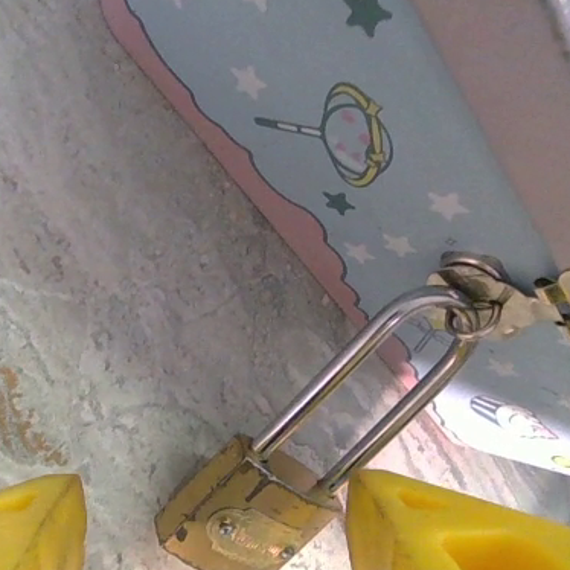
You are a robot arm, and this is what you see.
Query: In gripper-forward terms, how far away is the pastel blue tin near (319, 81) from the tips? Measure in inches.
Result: 1.1 in
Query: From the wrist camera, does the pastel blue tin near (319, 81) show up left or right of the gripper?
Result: right
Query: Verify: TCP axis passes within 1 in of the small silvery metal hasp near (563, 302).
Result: no
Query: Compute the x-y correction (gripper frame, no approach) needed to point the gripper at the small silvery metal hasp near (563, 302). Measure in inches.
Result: right 2.3 in, then up 1.0 in
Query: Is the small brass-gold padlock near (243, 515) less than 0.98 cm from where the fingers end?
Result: no
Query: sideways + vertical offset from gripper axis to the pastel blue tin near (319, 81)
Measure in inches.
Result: right 0.6 in, then up 2.3 in
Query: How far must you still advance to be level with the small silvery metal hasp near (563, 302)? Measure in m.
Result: 0.019 m
